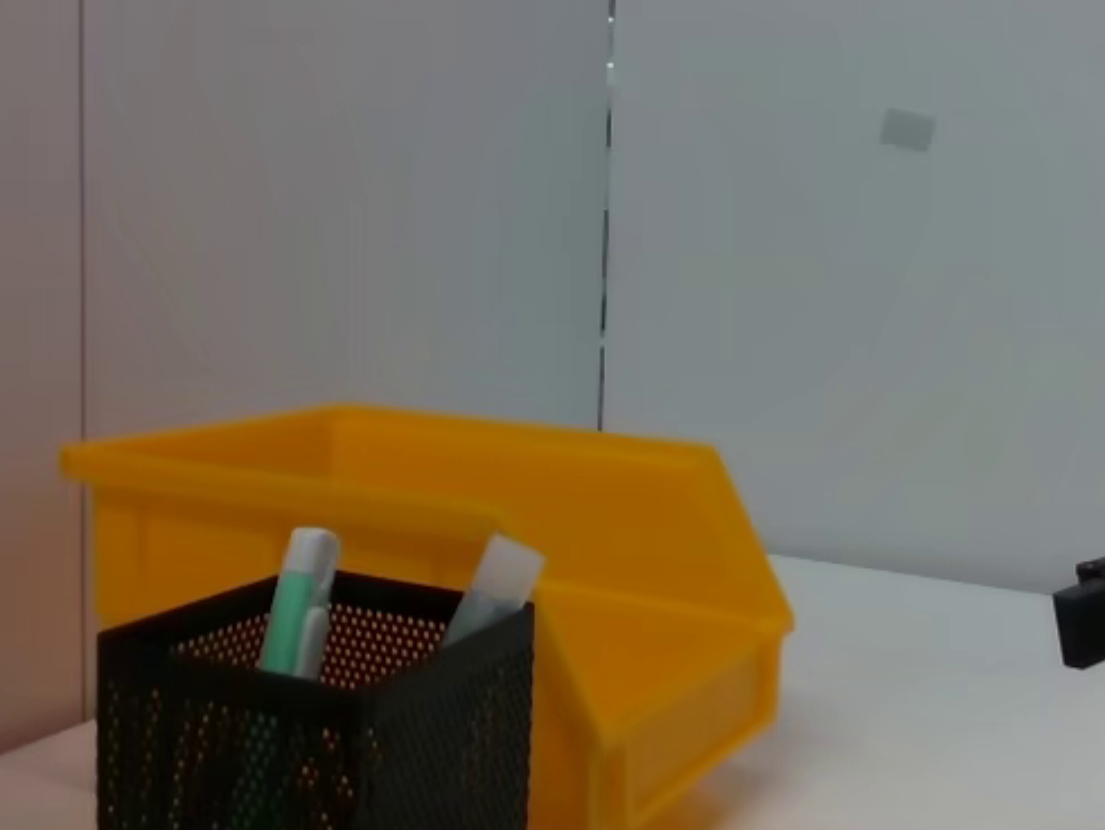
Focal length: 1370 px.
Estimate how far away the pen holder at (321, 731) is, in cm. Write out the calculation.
Physical span ≈ 9.6 cm
Opposite edges: (98, 720), (531, 720)
Span in the image = 531 - 98 = 433 px
Depth = focal length · physical span / span in the image = 1370 · 9.6 / 433 = 30.4 cm
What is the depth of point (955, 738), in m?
0.563
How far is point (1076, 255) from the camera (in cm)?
78.5
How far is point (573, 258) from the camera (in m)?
0.880
